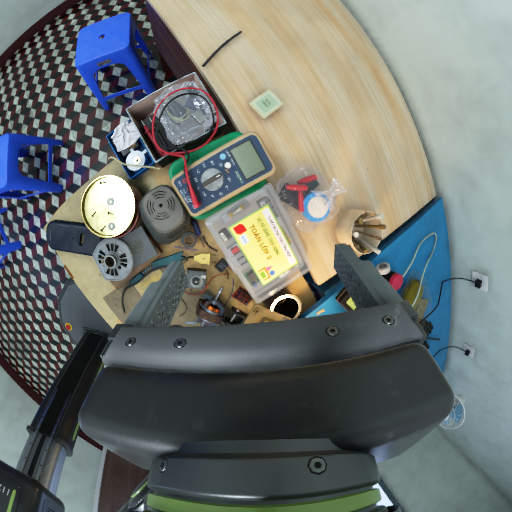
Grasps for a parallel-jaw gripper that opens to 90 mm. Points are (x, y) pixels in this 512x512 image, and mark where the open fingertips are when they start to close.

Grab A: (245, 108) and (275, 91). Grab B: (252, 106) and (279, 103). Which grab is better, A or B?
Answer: A

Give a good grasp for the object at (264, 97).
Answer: [[255, 92], [277, 115]]

